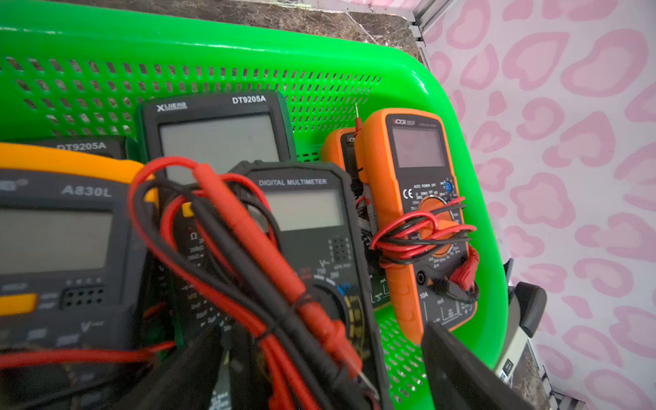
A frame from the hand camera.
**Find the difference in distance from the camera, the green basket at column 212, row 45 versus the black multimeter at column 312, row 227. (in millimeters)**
~24 mm.

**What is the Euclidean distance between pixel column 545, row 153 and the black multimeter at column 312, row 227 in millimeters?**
~463 mm.

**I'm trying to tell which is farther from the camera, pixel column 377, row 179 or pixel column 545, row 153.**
Pixel column 545, row 153.

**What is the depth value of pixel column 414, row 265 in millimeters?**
~165 mm.

